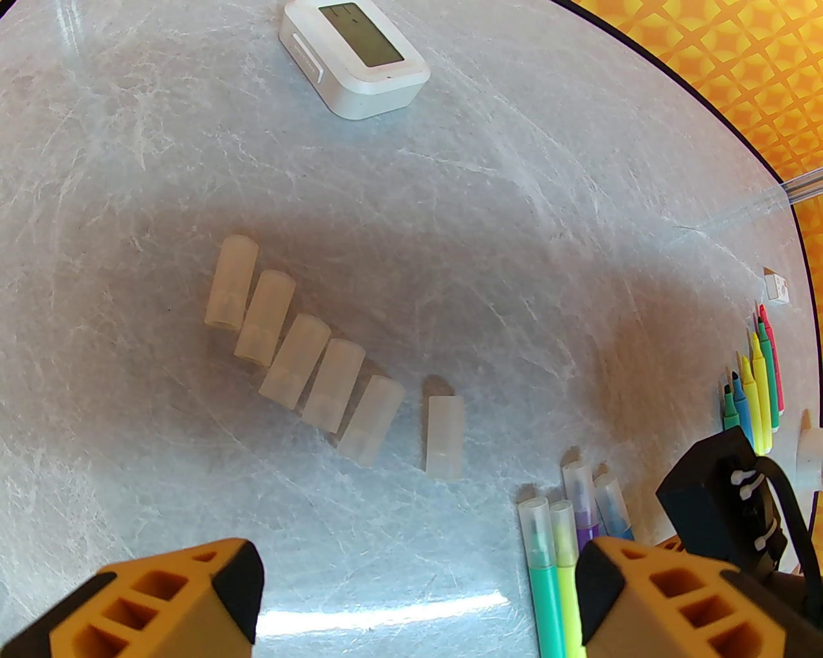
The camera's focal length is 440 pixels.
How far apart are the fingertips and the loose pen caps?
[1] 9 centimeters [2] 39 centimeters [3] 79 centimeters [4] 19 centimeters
[1]
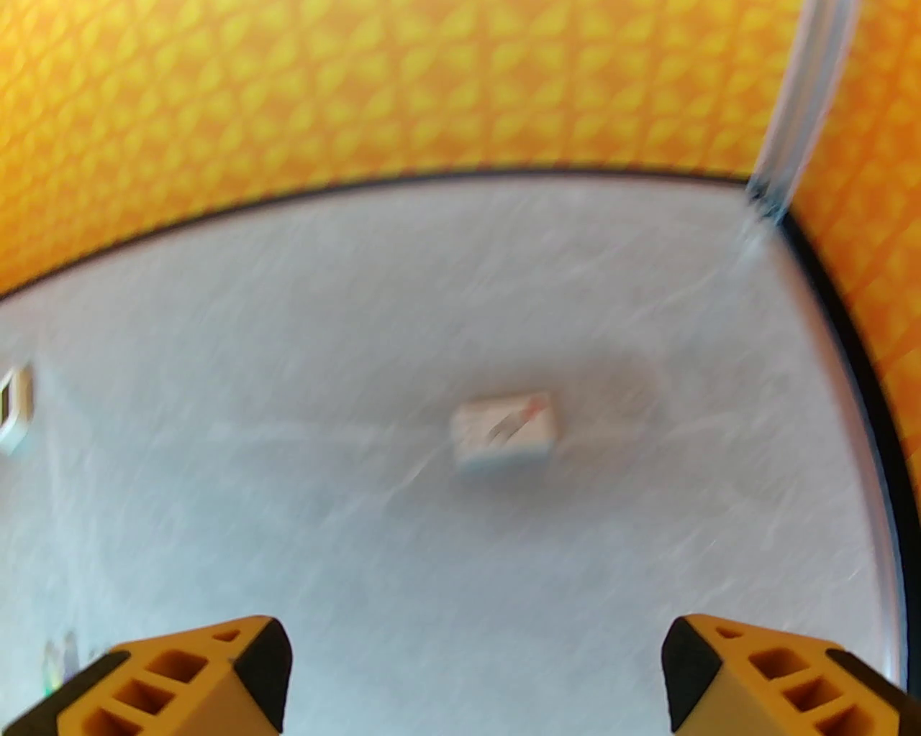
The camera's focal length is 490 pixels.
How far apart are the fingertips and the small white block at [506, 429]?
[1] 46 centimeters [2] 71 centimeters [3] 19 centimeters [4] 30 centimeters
[3]
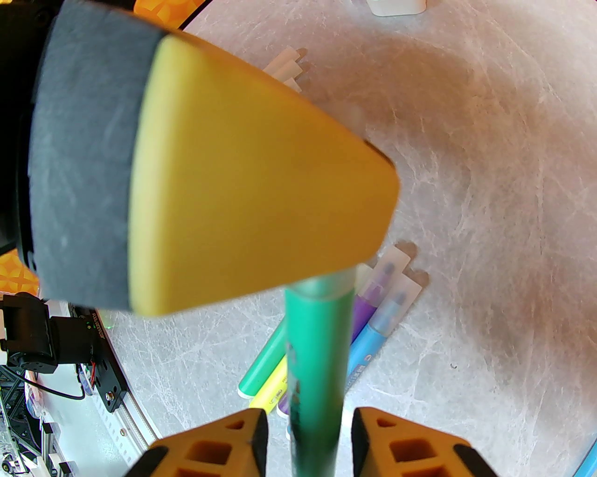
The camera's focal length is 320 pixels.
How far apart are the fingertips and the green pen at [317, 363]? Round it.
3 centimeters.
